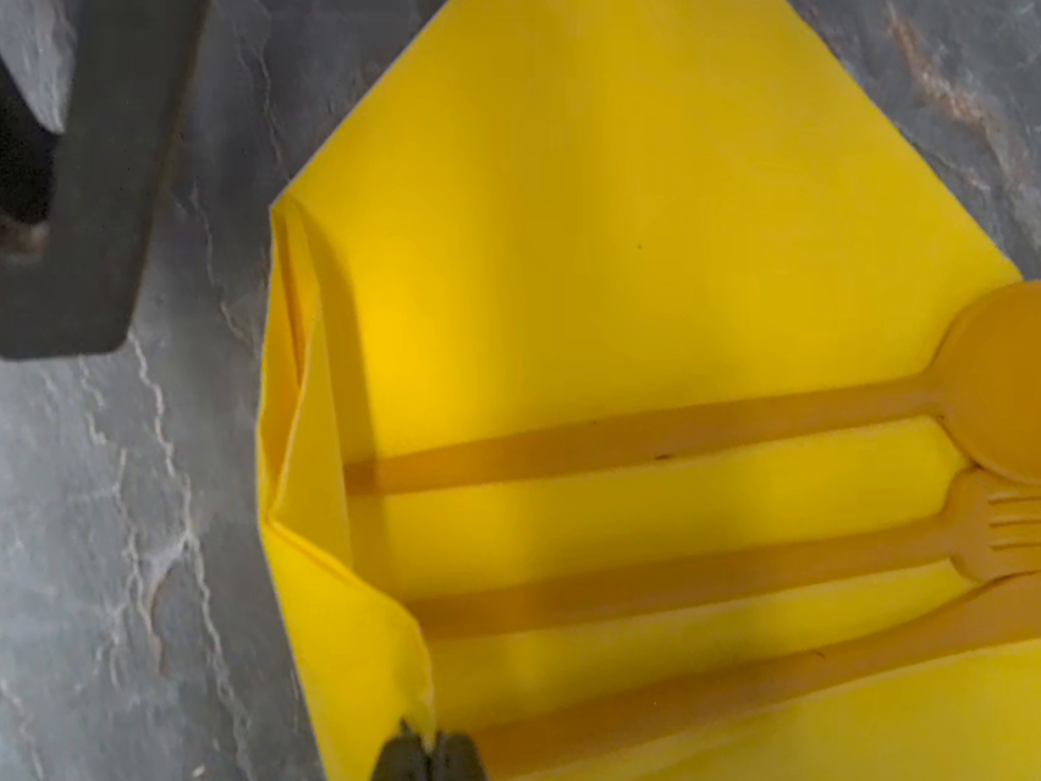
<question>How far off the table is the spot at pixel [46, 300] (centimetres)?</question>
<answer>5.2 centimetres</answer>
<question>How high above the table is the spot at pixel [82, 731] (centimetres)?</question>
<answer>0.0 centimetres</answer>
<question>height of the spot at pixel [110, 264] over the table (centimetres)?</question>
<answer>5.5 centimetres</answer>
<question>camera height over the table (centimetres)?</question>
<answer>14.9 centimetres</answer>
